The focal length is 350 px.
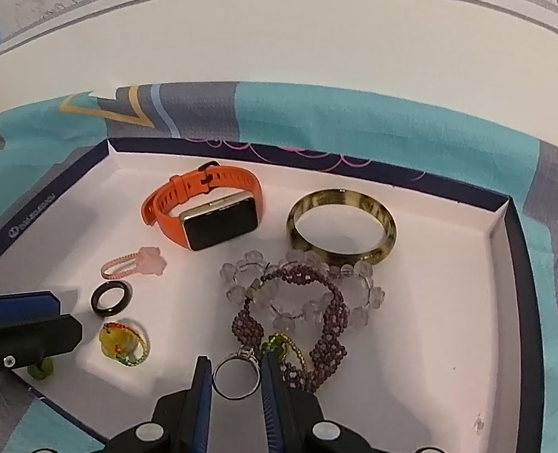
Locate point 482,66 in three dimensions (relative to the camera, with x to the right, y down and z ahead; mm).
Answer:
(156, -126, 212)

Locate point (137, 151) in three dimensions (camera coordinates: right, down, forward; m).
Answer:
(-0.110, -0.062, 0.256)

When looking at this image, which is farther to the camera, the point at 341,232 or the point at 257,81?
the point at 257,81

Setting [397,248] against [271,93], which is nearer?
[397,248]

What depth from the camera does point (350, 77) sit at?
0.261m

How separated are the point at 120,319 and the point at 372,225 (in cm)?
14.8

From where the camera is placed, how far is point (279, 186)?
226 mm

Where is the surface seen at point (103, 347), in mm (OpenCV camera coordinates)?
(-80, 54, 138)

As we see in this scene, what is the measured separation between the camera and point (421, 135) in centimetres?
24.7

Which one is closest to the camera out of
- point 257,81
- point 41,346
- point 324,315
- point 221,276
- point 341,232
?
point 41,346

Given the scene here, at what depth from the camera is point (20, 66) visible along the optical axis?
35.5 cm

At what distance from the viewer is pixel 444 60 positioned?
22.3cm

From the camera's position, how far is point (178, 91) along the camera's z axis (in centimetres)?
30.3

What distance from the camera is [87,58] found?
323 millimetres

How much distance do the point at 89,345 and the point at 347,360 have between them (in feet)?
0.402

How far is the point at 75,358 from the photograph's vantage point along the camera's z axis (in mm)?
139

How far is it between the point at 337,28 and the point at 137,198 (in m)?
0.200

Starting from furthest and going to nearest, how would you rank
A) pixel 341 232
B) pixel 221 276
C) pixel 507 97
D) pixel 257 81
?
pixel 257 81 → pixel 507 97 → pixel 341 232 → pixel 221 276

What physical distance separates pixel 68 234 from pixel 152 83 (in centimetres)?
19.2

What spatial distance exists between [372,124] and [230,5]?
15.3 centimetres

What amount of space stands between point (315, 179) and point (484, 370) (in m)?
0.146

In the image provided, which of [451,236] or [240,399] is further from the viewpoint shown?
[451,236]

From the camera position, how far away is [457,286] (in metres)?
0.165
